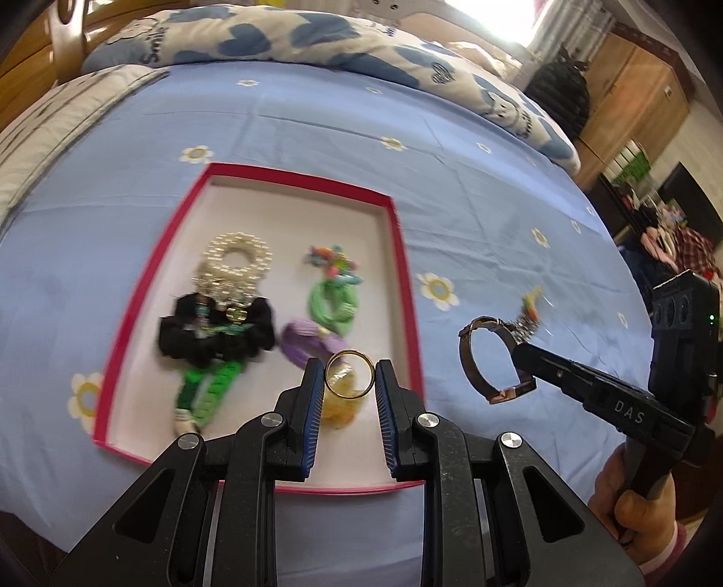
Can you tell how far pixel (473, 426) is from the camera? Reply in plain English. Approximately 8.1 inches.
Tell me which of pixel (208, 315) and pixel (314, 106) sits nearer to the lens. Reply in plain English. The nearer one is pixel (208, 315).
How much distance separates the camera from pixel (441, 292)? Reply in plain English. 11.1 inches from the camera.
